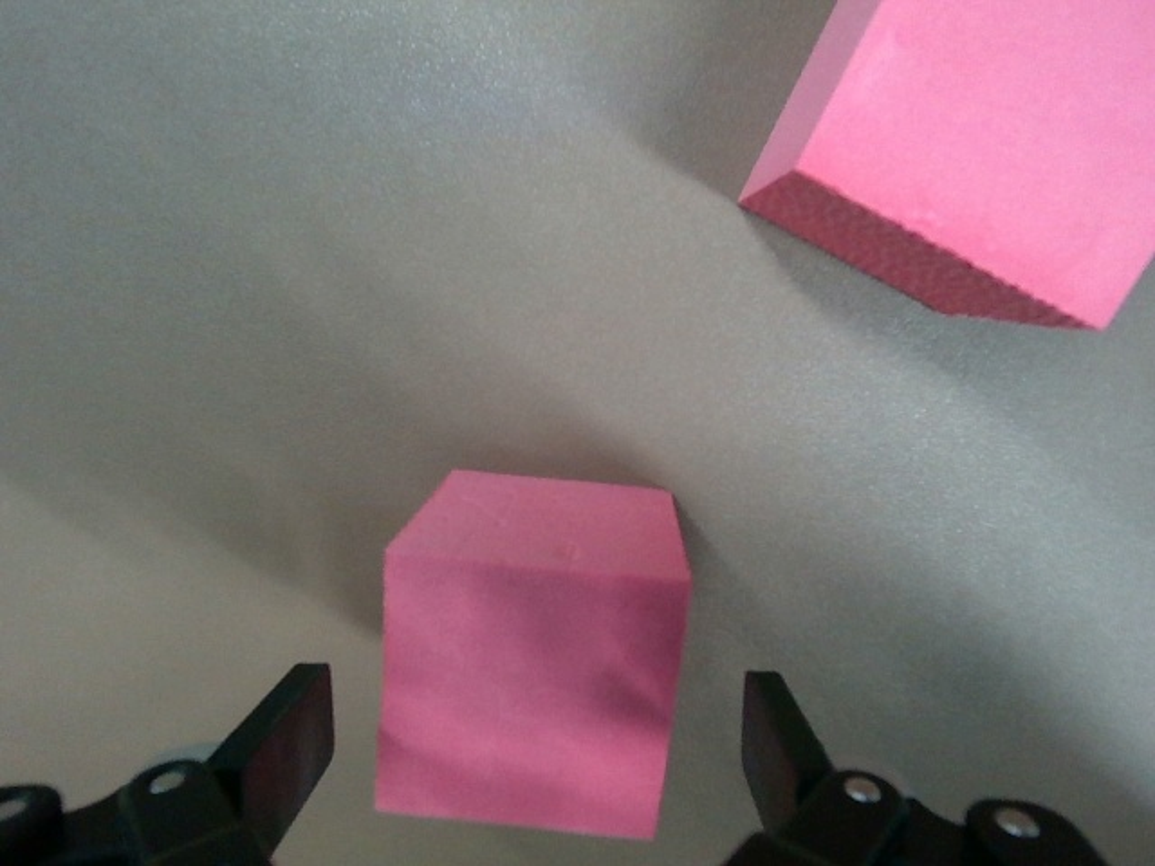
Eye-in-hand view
Input: What's the pink-red block's width?
(A) 6 cm
(B) 4 cm
Output: A
Input: From where this photo was taken, how far away is the pink-red block?
(A) 8 cm
(B) 14 cm
(C) 38 cm
(D) 23 cm
Output: B
